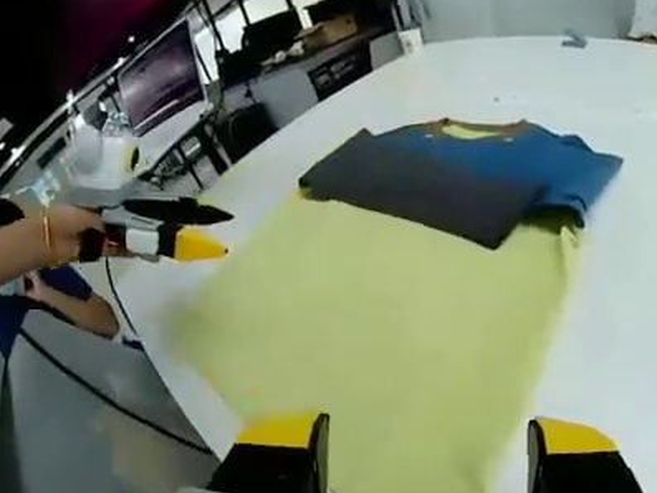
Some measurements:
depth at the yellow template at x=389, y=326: 9.7 inches.
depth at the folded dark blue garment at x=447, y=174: 13.6 inches.
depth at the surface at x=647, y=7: 21.3 inches.
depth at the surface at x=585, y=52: 21.8 inches.
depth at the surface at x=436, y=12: 84.4 inches.
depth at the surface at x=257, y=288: 13.9 inches.
